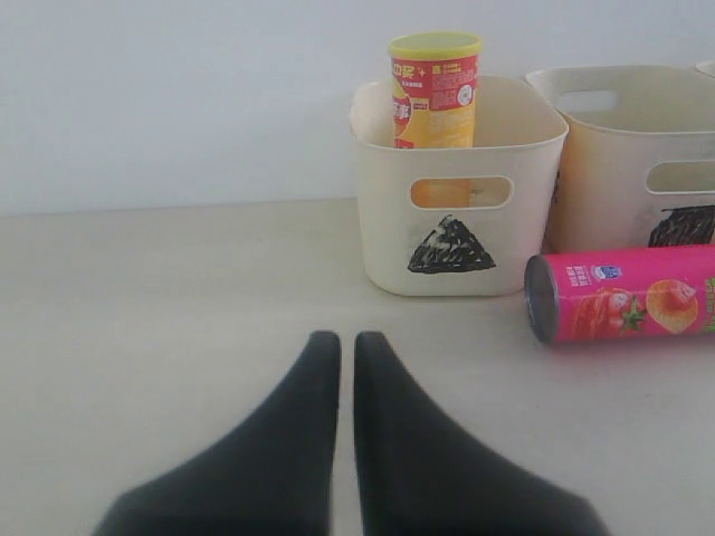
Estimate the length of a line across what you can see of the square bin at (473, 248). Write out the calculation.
True span ~ 15.9 cm
Opposite edges: (357, 193), (554, 182)
Span in pixels = sqrt((554 - 357)**2 + (193 - 182)**2) = 197 px
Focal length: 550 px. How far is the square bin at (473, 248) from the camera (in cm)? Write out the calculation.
Depth = focal length * true span / span in pixels = 550 * 15.9 / 197 = 44.4 cm
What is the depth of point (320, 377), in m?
0.092
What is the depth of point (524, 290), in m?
0.497
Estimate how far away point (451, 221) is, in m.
0.442
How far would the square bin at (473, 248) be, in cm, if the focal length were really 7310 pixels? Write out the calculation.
Depth = focal length * true span / span in pixels = 7310 * 15.9 / 197 = 590.0 cm
